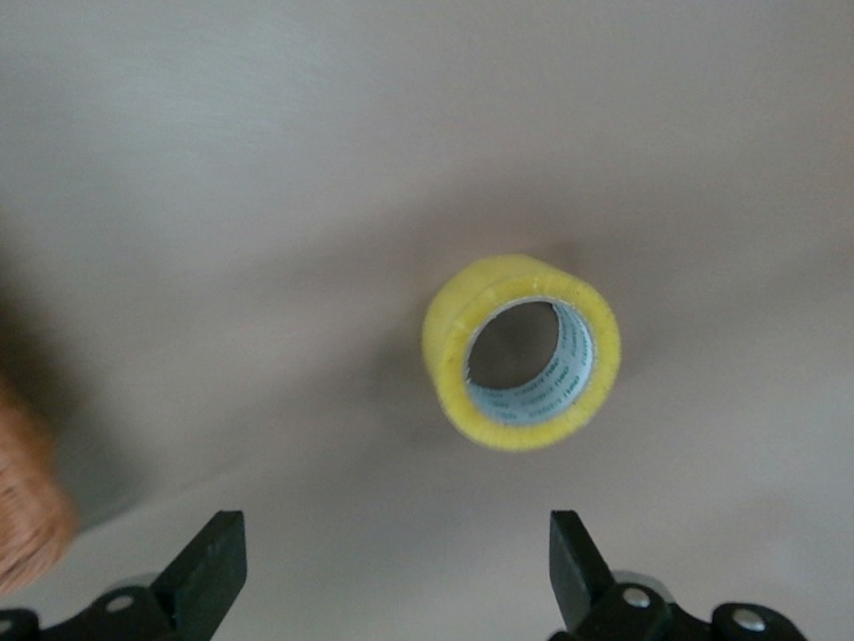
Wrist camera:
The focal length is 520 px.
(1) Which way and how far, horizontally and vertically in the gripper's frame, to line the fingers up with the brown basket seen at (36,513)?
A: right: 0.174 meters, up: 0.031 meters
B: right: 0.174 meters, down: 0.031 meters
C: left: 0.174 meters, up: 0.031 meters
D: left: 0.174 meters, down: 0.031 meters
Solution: D
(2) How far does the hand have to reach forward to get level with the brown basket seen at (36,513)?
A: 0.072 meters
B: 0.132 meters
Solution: A
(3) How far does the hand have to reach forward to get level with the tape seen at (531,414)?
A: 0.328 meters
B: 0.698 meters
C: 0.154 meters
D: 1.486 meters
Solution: C
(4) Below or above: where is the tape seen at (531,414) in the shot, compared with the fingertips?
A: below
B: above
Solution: B
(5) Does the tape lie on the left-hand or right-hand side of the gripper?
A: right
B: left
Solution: A
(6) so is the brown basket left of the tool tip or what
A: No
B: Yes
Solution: B
